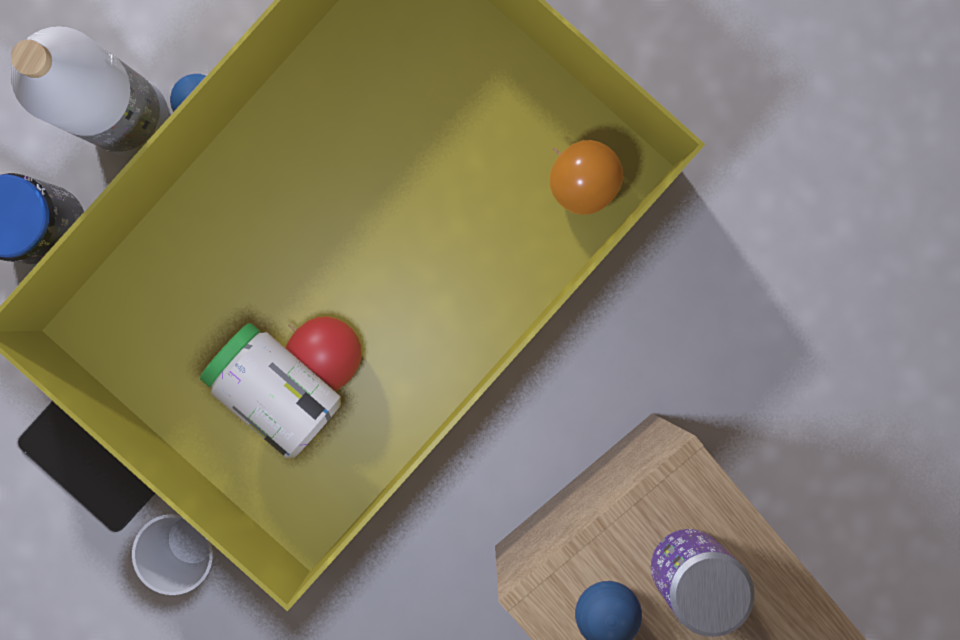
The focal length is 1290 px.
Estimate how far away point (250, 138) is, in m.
1.400
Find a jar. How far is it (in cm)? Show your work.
Position in the image: (270, 390)
Endpoints: (222, 348), (318, 431)
Size in pixels = √((318 - 222)² + (431 - 348)²) = 127 px
True size ≈ 12.4 cm
Depth = focal length × true size / size in pixels = 1290 × 12.4 / 127 = 126.0 cm
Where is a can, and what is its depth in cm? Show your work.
Position in the image: (702, 583)
Endpoints: (673, 610), (729, 554)
Size in pixels = √((729 - 673)² + (610 - 554)²) = 79 px
True size ≈ 6.2 cm
Depth = focal length × true size / size in pixels = 1290 × 6.2 / 79 = 101.2 cm
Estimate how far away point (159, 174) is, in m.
1.329
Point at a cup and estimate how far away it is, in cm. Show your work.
Position in the image: (171, 555)
Endpoints: (141, 530), (199, 582)
Size in pixels = √((199 - 141)² + (582 - 530)²) = 78 px
True size ≈ 8.1 cm
Depth = focal length × true size / size in pixels = 1290 × 8.1 / 78 = 134.0 cm
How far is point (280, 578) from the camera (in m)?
1.289
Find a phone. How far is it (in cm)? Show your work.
Position in the image: (84, 468)
Endpoints: (33, 421), (136, 514)
Size in pixels = √((136 - 33)² + (514 - 421)²) = 139 px
True size ≈ 15.1 cm
Depth = focal length × true size / size in pixels = 1290 × 15.1 / 139 = 140.1 cm
